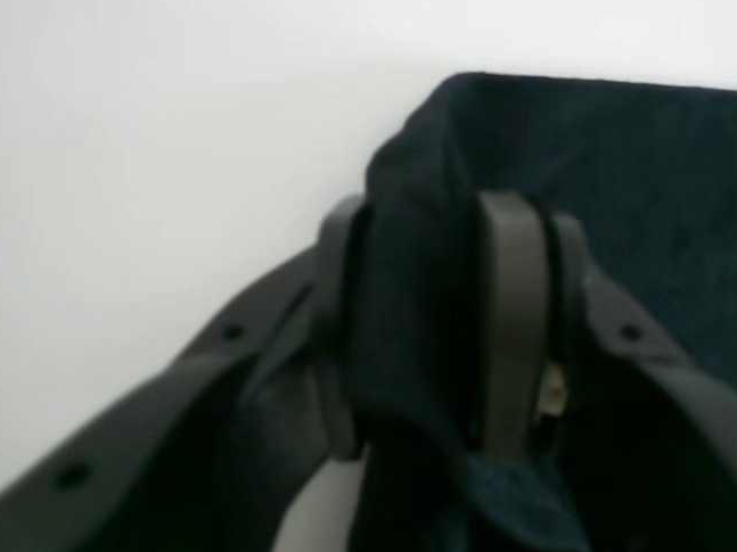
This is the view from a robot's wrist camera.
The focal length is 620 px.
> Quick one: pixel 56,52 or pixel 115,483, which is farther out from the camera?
Pixel 56,52 is the more distant one.
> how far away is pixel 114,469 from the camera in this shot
It's 6.3 cm away.
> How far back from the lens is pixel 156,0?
It's roughly 12.2 cm from the lens.
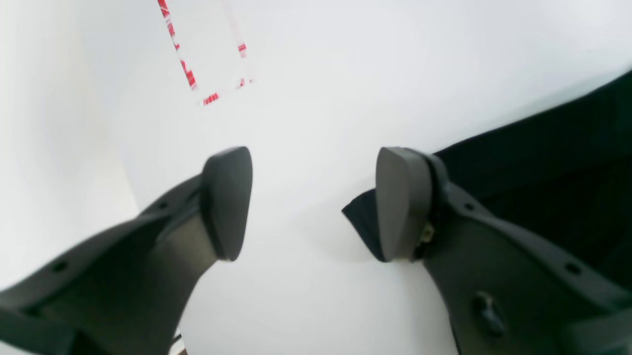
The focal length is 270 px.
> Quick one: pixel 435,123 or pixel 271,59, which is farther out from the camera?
Pixel 271,59 is the more distant one.
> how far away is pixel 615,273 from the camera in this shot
It's 20.6 cm away.
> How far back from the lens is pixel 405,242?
It's roughly 8.8 cm from the lens.
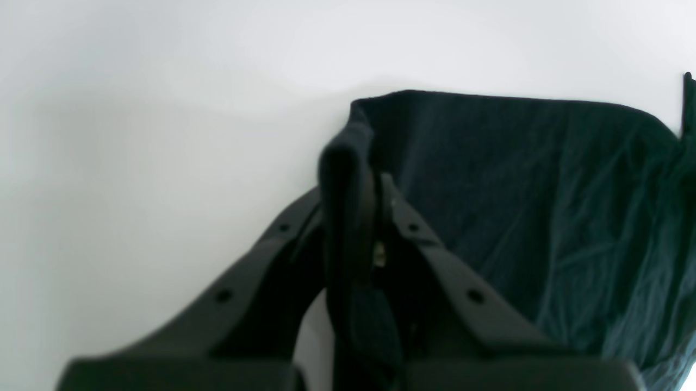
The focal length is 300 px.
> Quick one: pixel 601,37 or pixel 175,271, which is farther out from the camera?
Pixel 601,37 is the more distant one.
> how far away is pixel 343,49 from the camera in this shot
It's 12.1 cm away.
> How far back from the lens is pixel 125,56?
It's roughly 9.1 cm from the lens.
